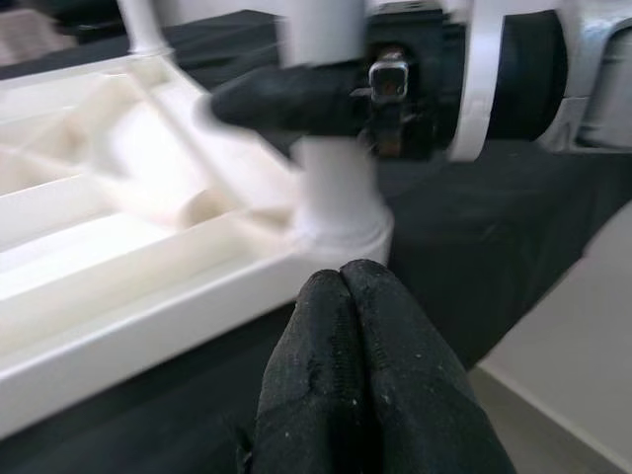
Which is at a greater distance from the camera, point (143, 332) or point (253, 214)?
Point (253, 214).
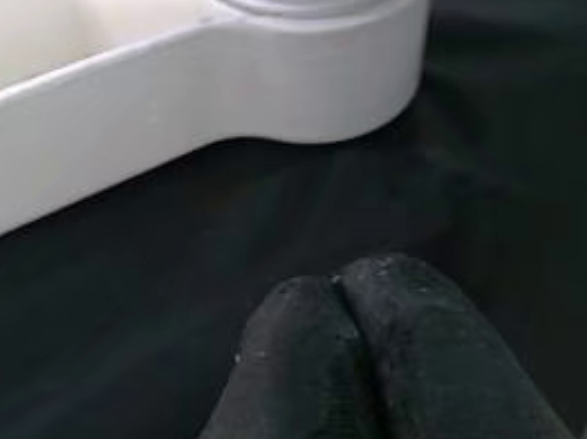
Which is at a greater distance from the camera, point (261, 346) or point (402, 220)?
Point (402, 220).
